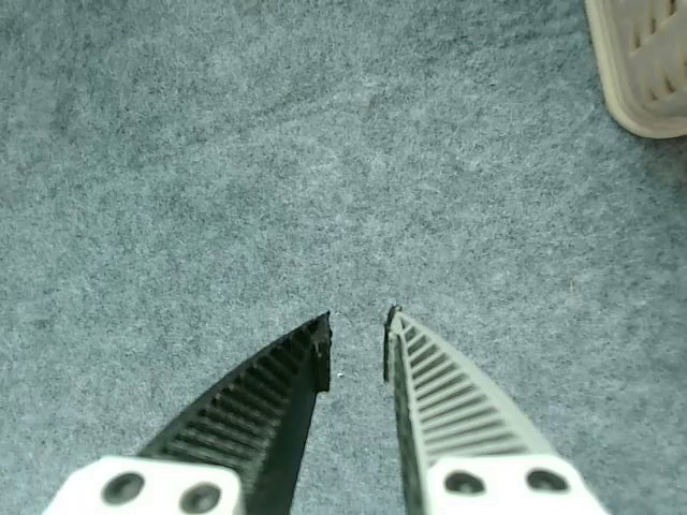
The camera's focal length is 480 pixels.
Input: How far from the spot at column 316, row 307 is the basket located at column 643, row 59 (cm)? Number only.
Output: 15.0
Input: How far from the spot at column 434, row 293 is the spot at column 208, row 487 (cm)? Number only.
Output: 14.4
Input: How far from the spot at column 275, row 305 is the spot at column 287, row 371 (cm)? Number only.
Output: 11.8
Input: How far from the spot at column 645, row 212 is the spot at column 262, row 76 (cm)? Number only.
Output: 16.0
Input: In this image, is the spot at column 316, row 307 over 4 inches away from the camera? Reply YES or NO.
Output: YES
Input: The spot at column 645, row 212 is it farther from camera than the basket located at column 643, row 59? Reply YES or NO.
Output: YES
